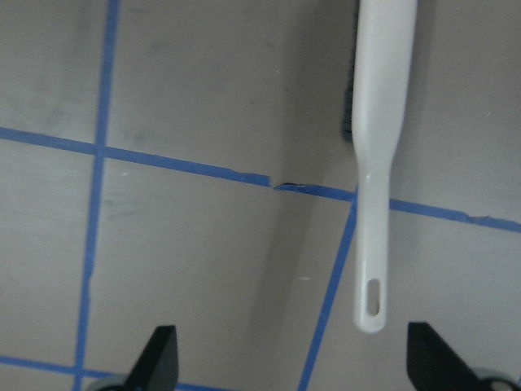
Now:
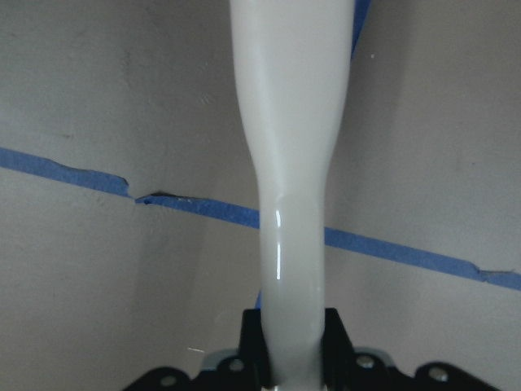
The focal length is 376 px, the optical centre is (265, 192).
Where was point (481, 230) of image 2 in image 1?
[468, 192]
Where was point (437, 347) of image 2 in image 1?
[449, 267]
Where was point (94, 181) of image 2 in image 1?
[252, 178]
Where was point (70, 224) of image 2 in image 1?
[236, 204]
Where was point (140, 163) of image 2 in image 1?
[277, 167]
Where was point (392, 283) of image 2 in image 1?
[419, 228]
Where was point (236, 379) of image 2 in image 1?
on the gripper
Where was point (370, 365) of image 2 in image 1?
on the gripper
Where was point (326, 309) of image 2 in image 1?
on the gripper
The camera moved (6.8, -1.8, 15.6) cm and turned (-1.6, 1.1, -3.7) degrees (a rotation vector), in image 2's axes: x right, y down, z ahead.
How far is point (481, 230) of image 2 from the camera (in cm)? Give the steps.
Match in image 1: (468, 192)
Lens distortion: small
With the camera's turn undone = (468, 192) rotated by (1.6, -1.1, 3.7) degrees = (459, 194)
Parallax in y = 194 - 230 = -36 px
Pixels from centre = 194 - 192 = 2 px
Depth = (focal length * move down - pixels from centre * move ahead) / parallax = (376 * (-1.8) - 2 * 15.6) / (-36) = (-676.8 - 31.2) / (-36) = -708 / (-36) = 19.7 cm
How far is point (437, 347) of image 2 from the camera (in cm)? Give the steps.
Match in image 1: (449, 267)
Lens distortion: small
With the camera's turn undone = (449, 267) rotated by (1.6, -1.1, 3.7) degrees = (434, 267)
Parallax in y = 267 - 347 = -80 px
Pixels from centre = 267 - 192 = 75 px
Depth = (focal length * move down - pixels from centre * move ahead) / parallax = (376 * (-1.8) - 75 * 15.6) / (-80) = (-676.8 - 1170) / (-80) = -1846.8 / (-80) = 23.1 cm
